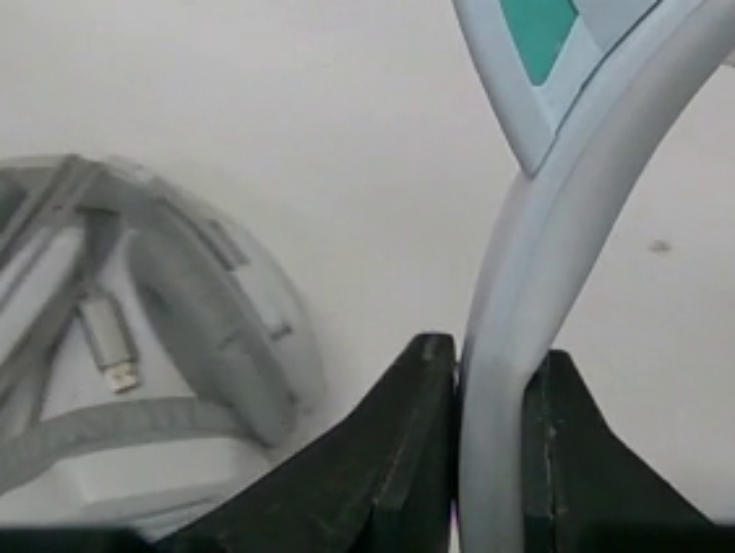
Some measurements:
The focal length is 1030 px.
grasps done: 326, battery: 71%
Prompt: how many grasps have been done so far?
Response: 326 grasps

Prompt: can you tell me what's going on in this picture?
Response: a black gripper is holding a pale, curved band with a pointed piece on it that has a teal patch. off to the left there's a rounded, see-through container with grey and white cables in it, including a usb plug. it all sits over a plain, light surface.

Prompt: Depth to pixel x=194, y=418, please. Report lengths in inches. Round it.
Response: 17 inches

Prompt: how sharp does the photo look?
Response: it's a bit soft and blurry, without much fine detail.

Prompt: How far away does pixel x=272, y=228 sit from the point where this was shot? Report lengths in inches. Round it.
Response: 22 inches

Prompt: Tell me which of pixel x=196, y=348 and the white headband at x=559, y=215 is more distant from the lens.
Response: pixel x=196, y=348

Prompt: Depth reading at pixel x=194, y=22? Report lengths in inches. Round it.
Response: 23 inches

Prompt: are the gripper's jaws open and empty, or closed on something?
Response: they're closed on a pale curved band.

